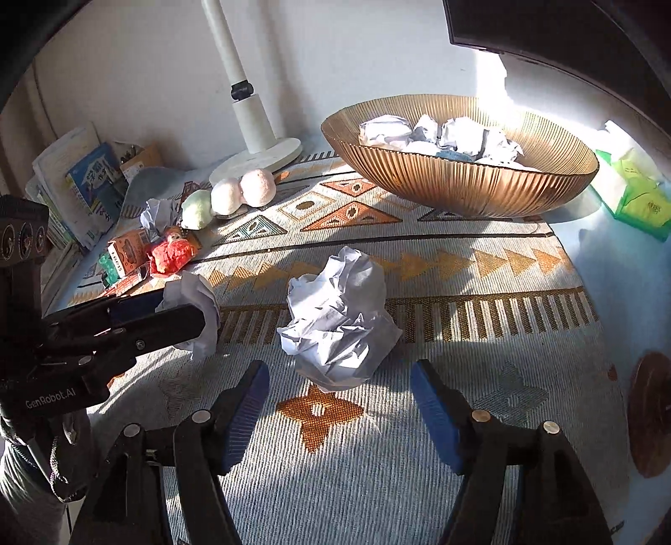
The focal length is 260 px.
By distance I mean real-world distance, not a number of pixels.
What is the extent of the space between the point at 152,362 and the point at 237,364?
8.6cm

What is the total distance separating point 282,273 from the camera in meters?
0.19

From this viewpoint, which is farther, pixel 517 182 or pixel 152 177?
pixel 152 177

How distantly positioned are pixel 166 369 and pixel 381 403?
0.494 feet

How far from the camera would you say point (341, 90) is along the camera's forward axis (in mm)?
328

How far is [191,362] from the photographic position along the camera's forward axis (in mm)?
154

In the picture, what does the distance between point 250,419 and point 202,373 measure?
8.1 cm

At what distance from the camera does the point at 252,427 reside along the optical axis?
0.287 ft

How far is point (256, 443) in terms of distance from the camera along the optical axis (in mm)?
114

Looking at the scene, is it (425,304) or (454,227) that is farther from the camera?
(454,227)

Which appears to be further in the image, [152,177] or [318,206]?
[152,177]

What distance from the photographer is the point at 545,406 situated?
0.299 ft

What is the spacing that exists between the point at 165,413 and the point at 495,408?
0.640ft

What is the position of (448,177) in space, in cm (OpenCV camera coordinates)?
(5.9, -6.5, 12.0)

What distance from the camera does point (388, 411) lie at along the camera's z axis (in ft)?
0.37

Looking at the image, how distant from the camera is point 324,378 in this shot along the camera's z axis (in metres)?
0.10

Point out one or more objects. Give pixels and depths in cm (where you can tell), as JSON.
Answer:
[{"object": "green tissue box", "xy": [633, 197]}, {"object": "ribbed amber bowl", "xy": [461, 188], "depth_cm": 12.4}]

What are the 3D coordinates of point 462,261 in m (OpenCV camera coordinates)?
(0.085, -0.024, 0.161)
